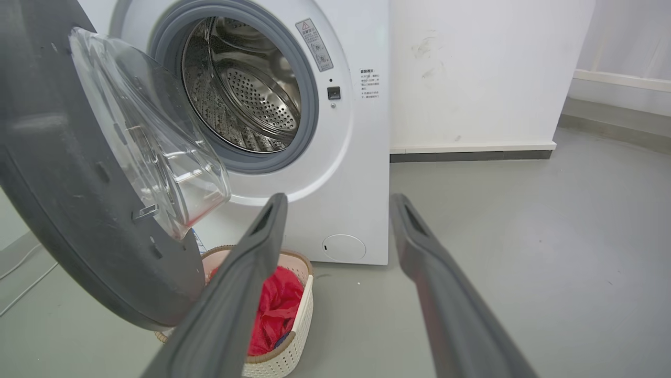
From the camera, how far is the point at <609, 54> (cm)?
114.9
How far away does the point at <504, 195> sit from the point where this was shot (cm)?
89.8
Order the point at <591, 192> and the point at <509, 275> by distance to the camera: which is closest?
point at <509, 275>
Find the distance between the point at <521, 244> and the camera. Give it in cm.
71.7
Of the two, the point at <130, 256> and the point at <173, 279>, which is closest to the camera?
point at <130, 256>
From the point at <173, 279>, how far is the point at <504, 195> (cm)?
99.9
